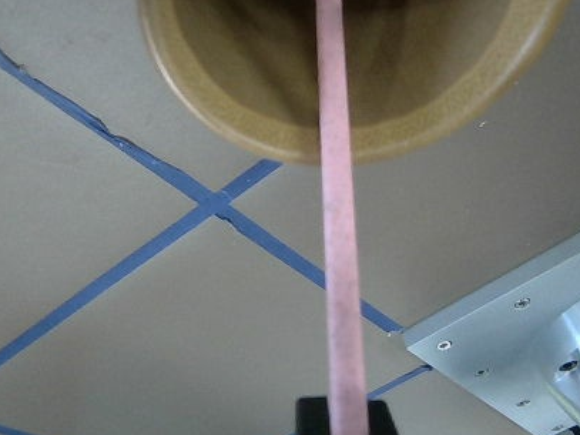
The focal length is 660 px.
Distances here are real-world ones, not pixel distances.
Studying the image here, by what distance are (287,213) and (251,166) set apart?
0.040 meters

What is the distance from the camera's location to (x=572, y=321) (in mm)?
449

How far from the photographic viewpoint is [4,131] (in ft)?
0.915

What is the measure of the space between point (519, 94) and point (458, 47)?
7.14 inches

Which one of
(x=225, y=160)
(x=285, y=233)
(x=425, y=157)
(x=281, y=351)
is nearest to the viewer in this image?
(x=225, y=160)

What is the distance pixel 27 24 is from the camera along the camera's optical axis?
24.6 cm

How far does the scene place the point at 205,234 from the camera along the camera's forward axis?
348 mm

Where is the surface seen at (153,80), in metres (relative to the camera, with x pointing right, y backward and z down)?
(-0.057, -0.274, -0.057)

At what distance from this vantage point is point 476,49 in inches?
5.71

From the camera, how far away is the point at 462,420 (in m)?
0.582

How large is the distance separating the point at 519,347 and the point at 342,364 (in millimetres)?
381

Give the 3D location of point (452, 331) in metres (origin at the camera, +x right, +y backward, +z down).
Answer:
(0.109, -0.445, 0.077)

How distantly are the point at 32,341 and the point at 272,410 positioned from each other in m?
0.194

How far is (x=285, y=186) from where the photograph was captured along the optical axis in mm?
333

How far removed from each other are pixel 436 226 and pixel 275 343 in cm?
13.5

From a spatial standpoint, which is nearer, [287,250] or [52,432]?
[287,250]

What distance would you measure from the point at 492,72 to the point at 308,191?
199 mm

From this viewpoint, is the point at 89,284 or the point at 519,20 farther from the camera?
the point at 89,284

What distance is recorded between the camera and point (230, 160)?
1.029ft

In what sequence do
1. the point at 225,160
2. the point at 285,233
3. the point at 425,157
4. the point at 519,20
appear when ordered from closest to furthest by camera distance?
the point at 519,20, the point at 225,160, the point at 425,157, the point at 285,233

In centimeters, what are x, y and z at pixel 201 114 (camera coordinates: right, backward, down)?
(-2.0, -15.1, -2.4)

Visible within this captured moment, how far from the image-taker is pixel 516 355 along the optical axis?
488 millimetres

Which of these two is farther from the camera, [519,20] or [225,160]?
[225,160]
